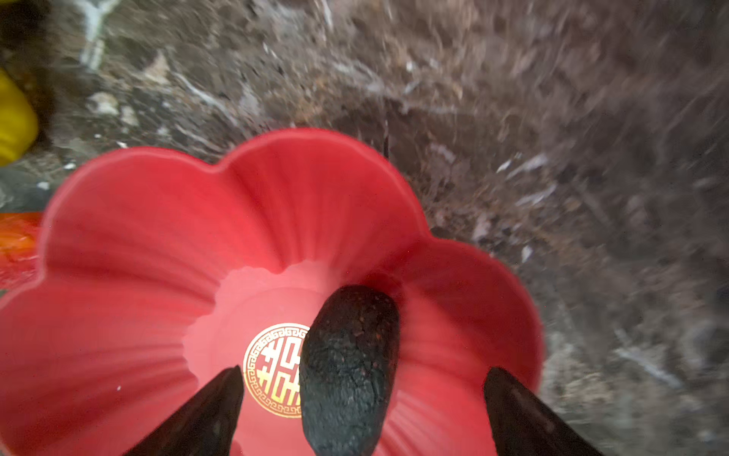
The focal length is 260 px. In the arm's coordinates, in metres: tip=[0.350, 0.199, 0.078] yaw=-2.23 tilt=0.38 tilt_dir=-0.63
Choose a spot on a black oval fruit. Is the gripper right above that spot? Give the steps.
Black oval fruit: at (350, 367)
Where the gripper would land: (362, 360)
Gap right in the picture ≈ -0.005 m
Gap up in the picture ≈ -0.003 m
Picture right, in the arm's axes = (cos(yaw), sin(yaw)) = (cos(-2.23), sin(-2.23)) = (-0.612, -0.790)
Picture up, in the arm's axes = (-sin(yaw), cos(yaw)) = (0.790, -0.612)
Move = gap right × picture right + gap up × picture up = -0.005 × (-0.612, -0.790) + (-0.003) × (0.790, -0.612) = (0.001, 0.006) m
New position = tip + move = (0.350, 0.199) + (0.001, 0.006) = (0.351, 0.205) m
Length of the move = √(0.001² + 0.006²) = 0.006 m
Lined up (within 0.02 m)? 0.006 < 0.02, so yes
